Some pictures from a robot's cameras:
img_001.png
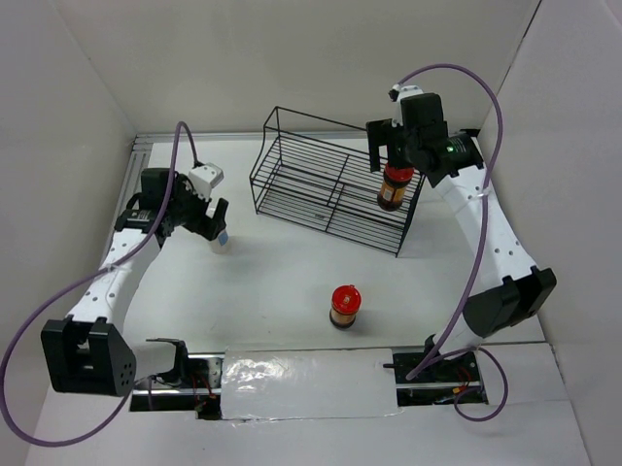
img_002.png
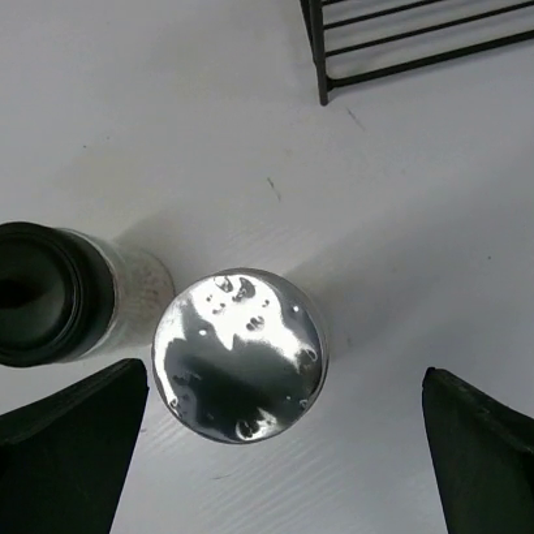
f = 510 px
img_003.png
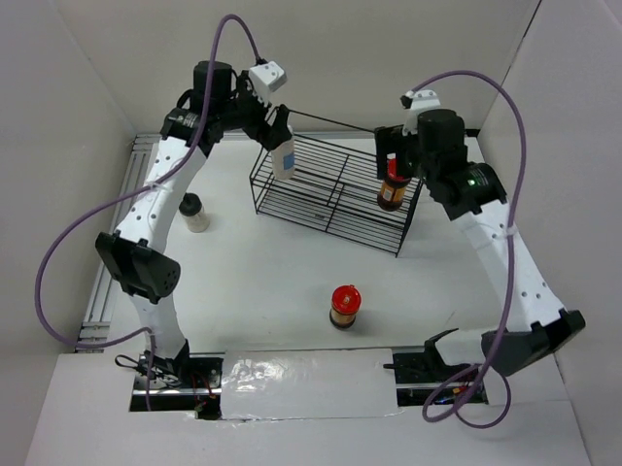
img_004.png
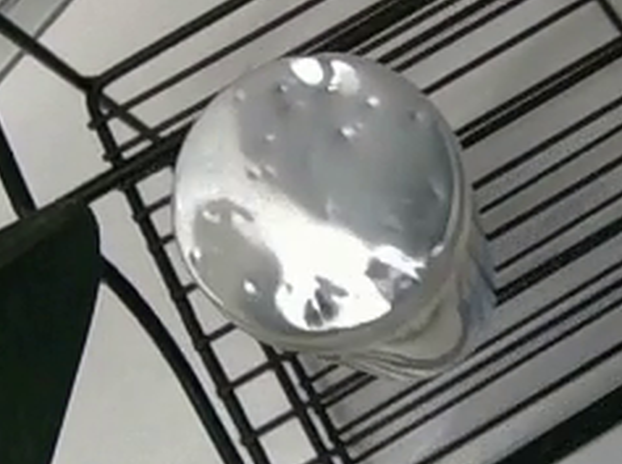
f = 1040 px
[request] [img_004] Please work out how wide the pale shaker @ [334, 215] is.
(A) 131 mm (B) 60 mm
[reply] B
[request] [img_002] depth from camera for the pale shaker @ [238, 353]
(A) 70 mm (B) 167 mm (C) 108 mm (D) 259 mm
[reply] B
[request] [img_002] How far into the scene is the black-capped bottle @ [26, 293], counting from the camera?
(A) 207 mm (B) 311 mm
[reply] A
